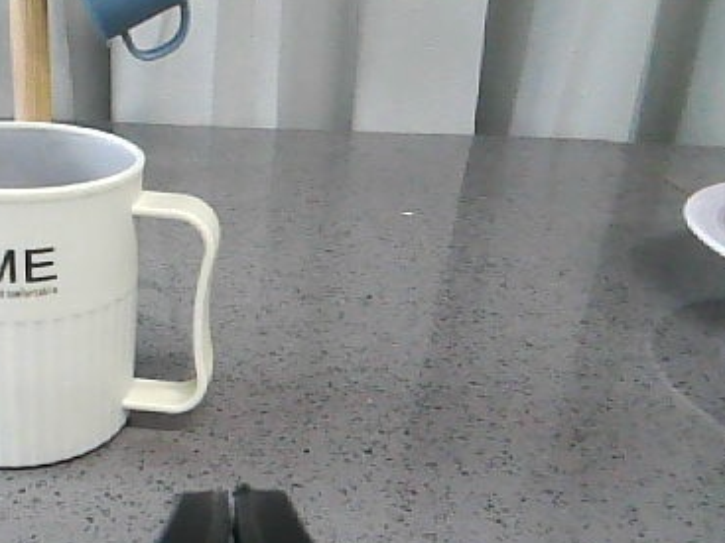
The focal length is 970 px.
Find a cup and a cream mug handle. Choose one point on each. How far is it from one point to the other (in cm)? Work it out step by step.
Cup: pixel (8, 213), depth ~ 27.8 cm
Cream mug handle: pixel (148, 394), depth ~ 34.3 cm
Difference across the image ~ 6.6 cm
Depth difference = 34.3 - 27.8 = 6.5 cm
Total distance = sqrt(difference across the image**2 + depth difference**2) = sqrt(6.6**2 + 6.5**2) = 9.3 cm
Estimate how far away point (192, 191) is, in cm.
59.8
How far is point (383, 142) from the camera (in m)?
0.726
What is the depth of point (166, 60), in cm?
72.4
